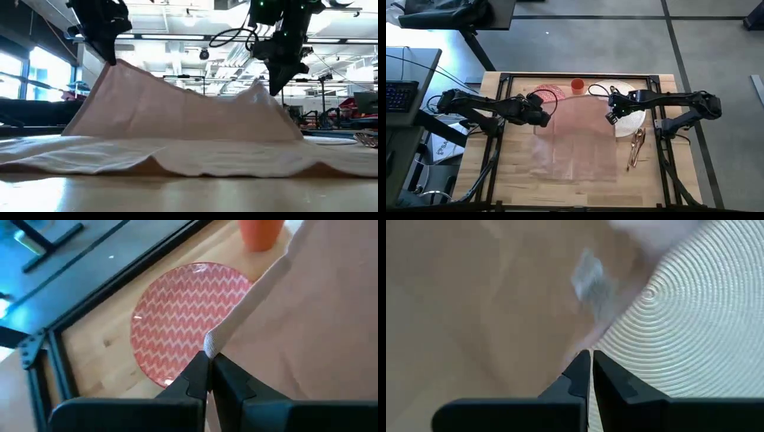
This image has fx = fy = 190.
The camera is separated from the cup at (262, 233) by 28.1 centimeters.
Of the plate at (184, 320) and the spot at pixel (82, 243), the shallower in depth is the plate at (184, 320).
The spot at pixel (79, 312) is at a depth of 38.6 centimeters.
The spot at pixel (233, 411) is at a depth of 6.8 centimeters.
From where the picture was taken, the spot at pixel (50, 308) is about 156.9 centimeters away.
From where the picture was taken, the spot at pixel (98, 310) is about 38.8 centimeters away.
The spot at pixel (287, 420) is at a depth of 3.7 centimeters.
The camera is separated from the spot at pixel (152, 264) by 38.8 centimeters.
